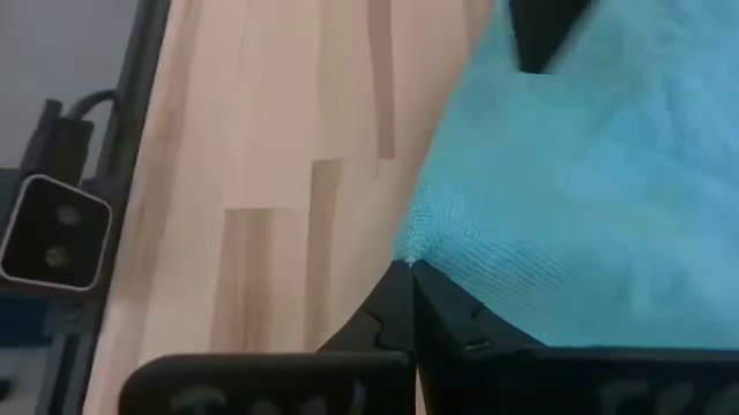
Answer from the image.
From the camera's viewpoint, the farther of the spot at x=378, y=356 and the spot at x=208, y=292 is the spot at x=208, y=292.
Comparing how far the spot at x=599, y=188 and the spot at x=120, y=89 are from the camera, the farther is the spot at x=120, y=89.
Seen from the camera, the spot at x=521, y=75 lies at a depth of 0.20 m.
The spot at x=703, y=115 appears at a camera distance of 0.19 m.
